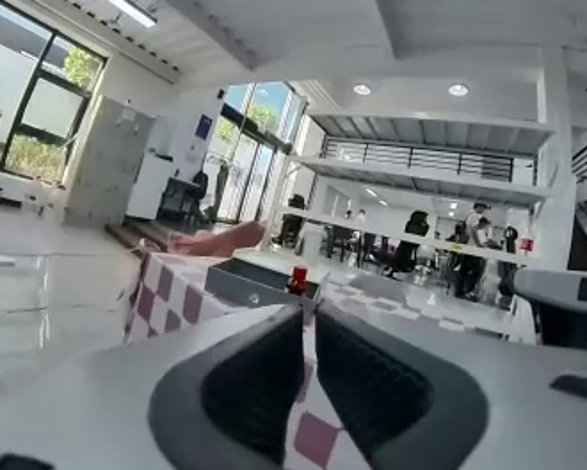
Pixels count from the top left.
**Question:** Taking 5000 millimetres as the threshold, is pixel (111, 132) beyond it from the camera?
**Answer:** no

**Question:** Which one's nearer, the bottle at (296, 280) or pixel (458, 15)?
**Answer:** the bottle at (296, 280)

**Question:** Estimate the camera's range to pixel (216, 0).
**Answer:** 2096 millimetres

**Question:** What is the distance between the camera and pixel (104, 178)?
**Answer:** 3415 millimetres

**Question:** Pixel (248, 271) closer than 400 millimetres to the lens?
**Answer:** no

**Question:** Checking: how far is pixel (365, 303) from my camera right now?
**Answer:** 831 millimetres

